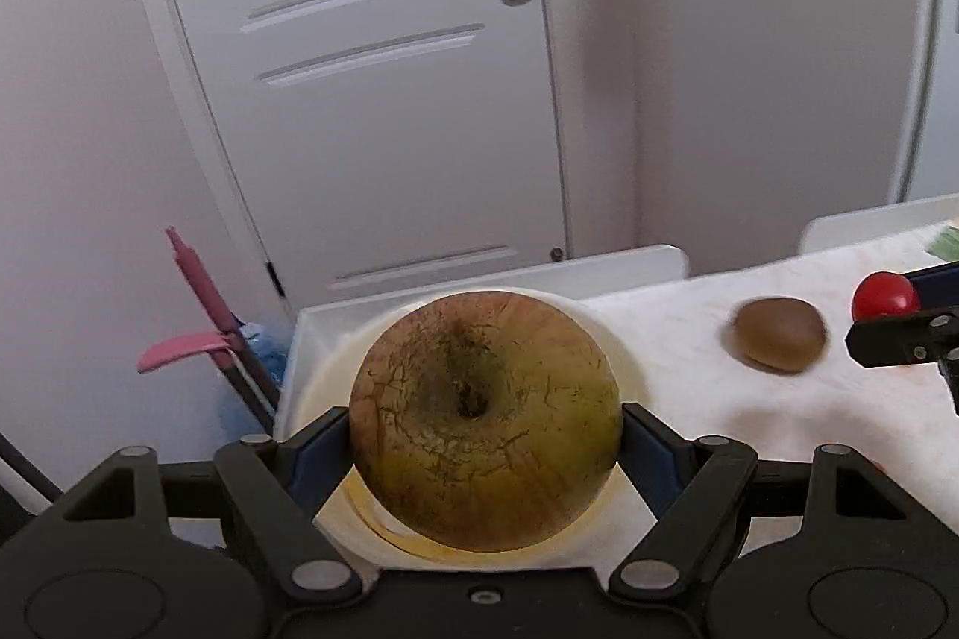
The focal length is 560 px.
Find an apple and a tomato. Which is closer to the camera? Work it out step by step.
Apple: pixel (483, 409), depth ~ 12.9 cm
Tomato: pixel (885, 294), depth ~ 18.3 cm
Depths: 12.9 < 18.3
Closer: apple
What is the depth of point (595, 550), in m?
0.259
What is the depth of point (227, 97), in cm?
107.3
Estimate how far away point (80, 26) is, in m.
0.681
